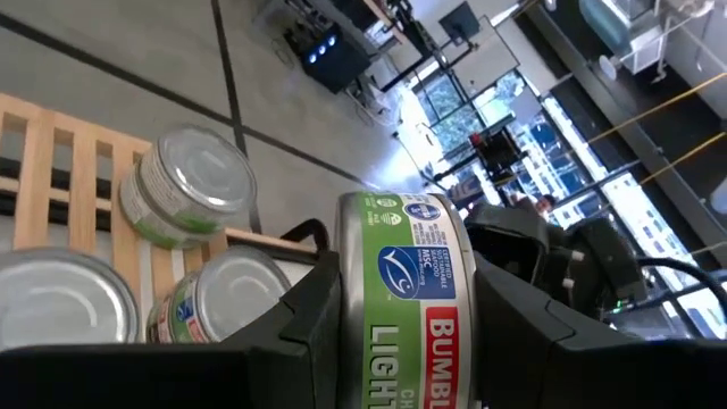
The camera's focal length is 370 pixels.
**When the green-labelled tuna tin at pixel (195, 172) is moved to the can at pixel (407, 260), is the motion up or down in the image?**
Down.

**Which way across the photo must the can at pixel (407, 260) be dragged so that it reaches the green-labelled tuna tin at pixel (195, 172)? Answer right or left.**
Left.

**If the robot picked up the green-labelled tuna tin at pixel (195, 172) and carried it to the can at pixel (407, 260), would that object end up farther from the camera or closer to it than where it started?**
Closer.

**is a 6 inches opening between the fingers too small for the green-labelled tuna tin at pixel (195, 172)? Answer yes or no.**
No.

